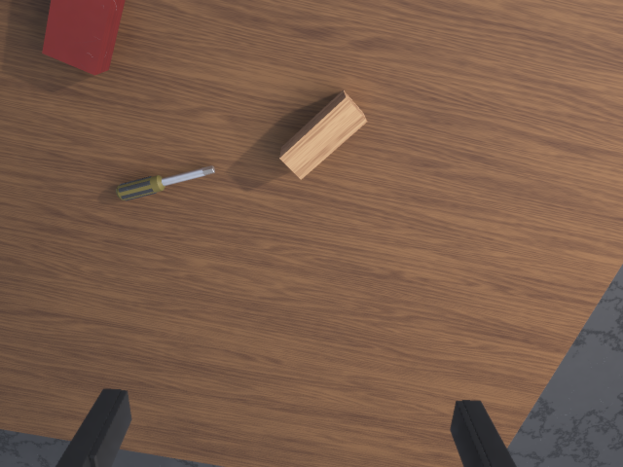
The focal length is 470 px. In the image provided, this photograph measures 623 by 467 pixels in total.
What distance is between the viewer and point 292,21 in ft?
1.287

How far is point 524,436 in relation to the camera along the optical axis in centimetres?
148.6

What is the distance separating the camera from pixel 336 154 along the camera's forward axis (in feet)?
1.460

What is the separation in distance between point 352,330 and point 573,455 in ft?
4.564

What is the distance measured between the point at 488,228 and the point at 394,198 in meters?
0.101

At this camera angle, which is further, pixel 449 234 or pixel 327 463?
pixel 327 463

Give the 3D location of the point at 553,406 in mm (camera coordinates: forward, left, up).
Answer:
(1426, -716, -513)

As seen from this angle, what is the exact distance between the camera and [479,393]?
0.585 meters

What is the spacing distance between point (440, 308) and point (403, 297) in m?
0.045

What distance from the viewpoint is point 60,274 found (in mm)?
504

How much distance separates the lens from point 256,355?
55.7 centimetres

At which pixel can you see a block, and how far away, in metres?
[322,134], 0.402 metres

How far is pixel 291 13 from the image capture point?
15.32 inches

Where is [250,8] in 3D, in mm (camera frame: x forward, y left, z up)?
(387, 51, 187)

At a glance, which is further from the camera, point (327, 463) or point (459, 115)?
point (327, 463)

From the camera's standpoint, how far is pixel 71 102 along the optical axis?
0.420 meters

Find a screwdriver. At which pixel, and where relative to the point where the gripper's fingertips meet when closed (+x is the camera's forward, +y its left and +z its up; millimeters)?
[157,183], offset (286, 140, 105)

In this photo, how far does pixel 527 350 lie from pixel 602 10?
357mm

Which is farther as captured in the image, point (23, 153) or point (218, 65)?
point (23, 153)
